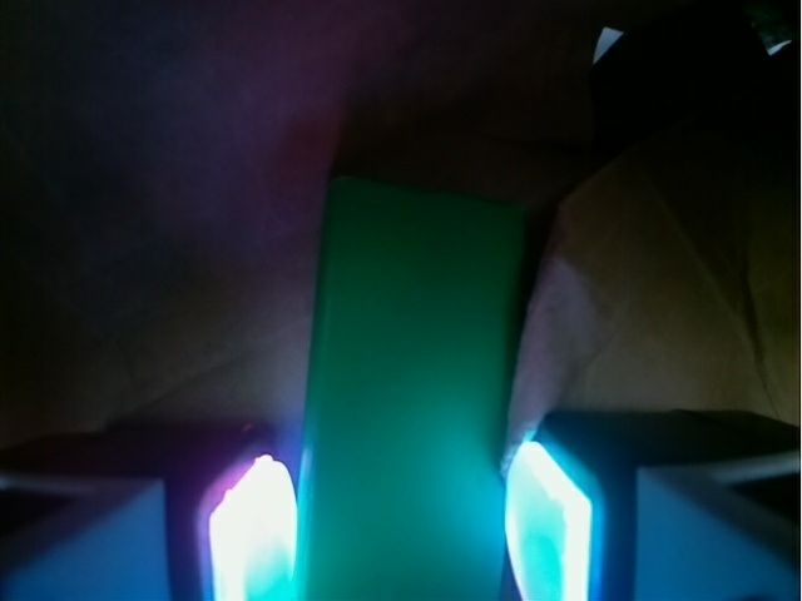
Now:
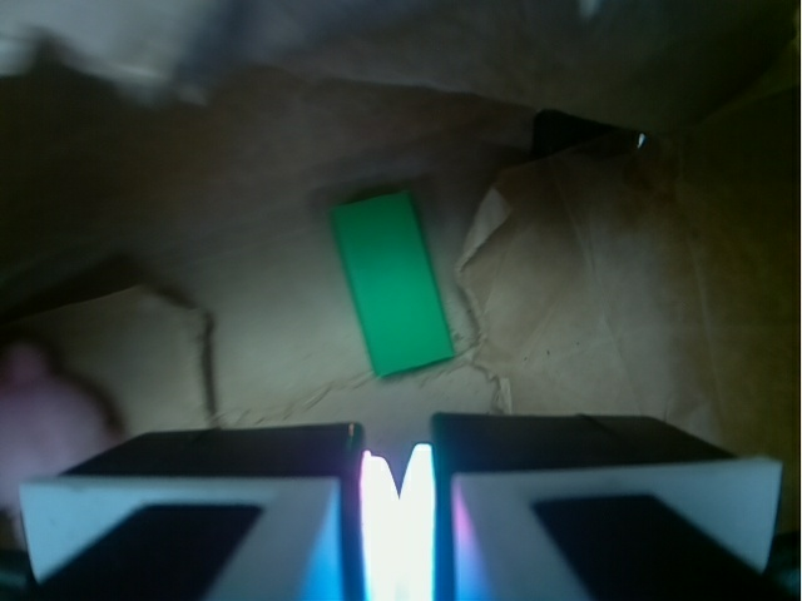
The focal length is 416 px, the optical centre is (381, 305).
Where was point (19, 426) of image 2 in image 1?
out of view
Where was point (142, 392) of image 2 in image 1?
out of view
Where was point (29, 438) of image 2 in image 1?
out of view
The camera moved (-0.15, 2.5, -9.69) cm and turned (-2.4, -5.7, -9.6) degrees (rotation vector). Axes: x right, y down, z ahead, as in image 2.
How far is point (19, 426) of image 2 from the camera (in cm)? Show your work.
Same point in image 1: out of view, so can't triangulate
Depth ≈ 11.4 cm
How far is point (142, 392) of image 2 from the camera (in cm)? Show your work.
Same point in image 1: out of view, so can't triangulate
Depth ≈ 14.3 cm
